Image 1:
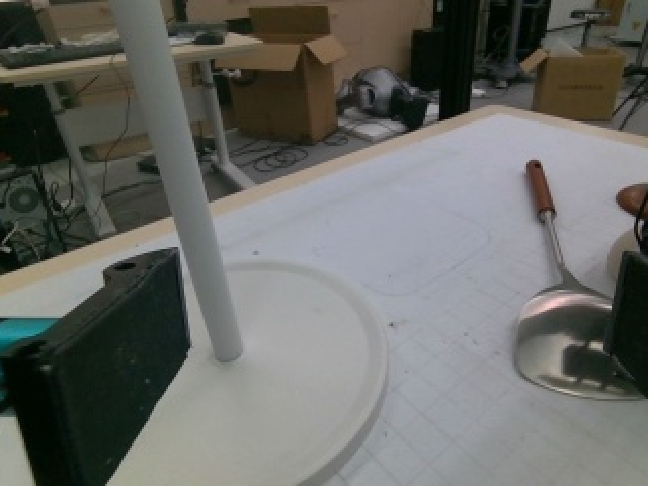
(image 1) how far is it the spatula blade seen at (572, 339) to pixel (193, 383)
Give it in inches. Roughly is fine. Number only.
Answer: 10
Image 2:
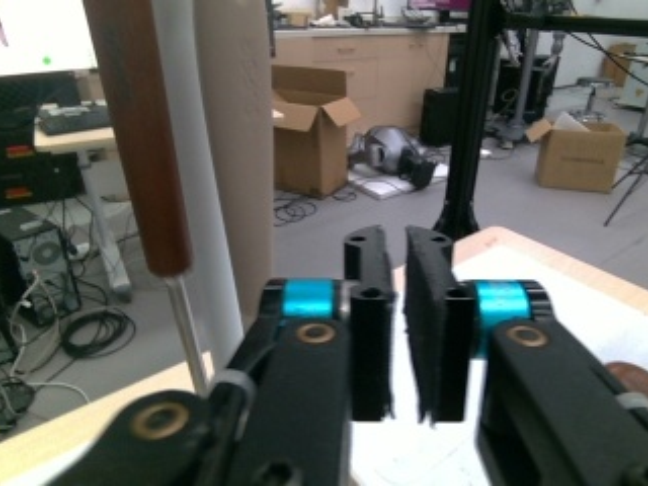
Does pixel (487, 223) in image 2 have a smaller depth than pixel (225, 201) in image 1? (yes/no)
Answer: no
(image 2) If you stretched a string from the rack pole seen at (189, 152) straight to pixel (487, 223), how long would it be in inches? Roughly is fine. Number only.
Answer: 91
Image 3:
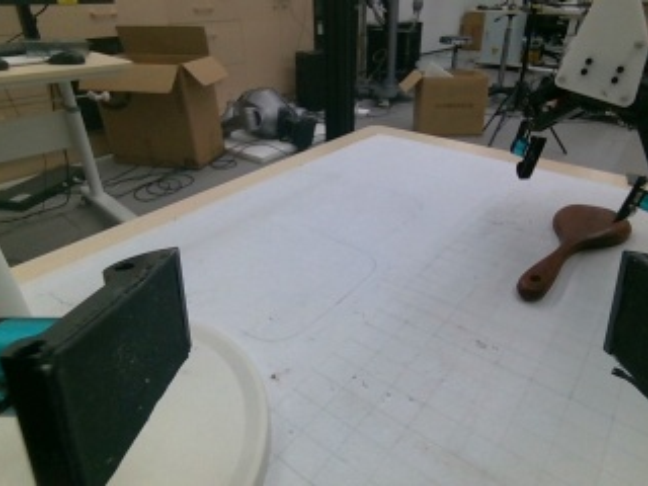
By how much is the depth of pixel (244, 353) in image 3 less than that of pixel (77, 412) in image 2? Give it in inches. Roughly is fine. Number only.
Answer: 8
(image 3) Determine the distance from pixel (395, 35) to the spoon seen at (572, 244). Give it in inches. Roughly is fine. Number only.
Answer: 143
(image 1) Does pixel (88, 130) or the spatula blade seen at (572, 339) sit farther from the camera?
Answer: pixel (88, 130)
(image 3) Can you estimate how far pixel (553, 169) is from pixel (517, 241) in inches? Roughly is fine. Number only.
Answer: 10
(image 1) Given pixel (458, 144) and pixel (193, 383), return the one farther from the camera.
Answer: pixel (458, 144)
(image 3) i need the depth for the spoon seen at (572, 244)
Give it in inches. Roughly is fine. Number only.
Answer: 16
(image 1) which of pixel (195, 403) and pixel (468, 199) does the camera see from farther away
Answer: pixel (468, 199)
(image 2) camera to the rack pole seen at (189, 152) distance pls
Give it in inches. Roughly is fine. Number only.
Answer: 7
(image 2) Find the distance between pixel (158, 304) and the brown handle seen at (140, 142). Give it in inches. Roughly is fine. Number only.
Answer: 67
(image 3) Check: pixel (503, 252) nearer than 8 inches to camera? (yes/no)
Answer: no
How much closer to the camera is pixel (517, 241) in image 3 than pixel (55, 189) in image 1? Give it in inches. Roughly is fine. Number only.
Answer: 66
